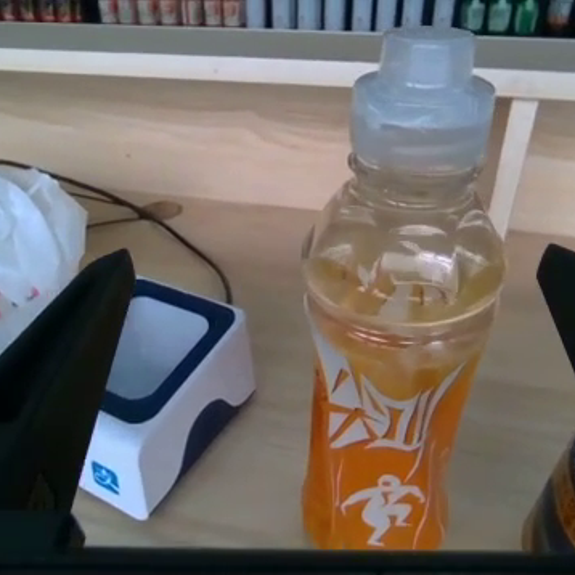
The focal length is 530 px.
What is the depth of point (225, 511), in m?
0.280
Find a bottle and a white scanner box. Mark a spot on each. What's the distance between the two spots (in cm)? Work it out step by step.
Bottle: pixel (405, 264), depth ≈ 14.9 cm
White scanner box: pixel (180, 383), depth ≈ 27.2 cm
Difference in the image plane ≈ 10.6 cm
Depth difference = 27.2 - 14.9 = 12.3 cm
Straight-line distance = sqrt(difference in the image plane^2 + depth difference^2) = sqrt(10.6^2 + 12.3^2) = 16.2 cm
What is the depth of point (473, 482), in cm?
29.1
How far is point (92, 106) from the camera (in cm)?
56.5
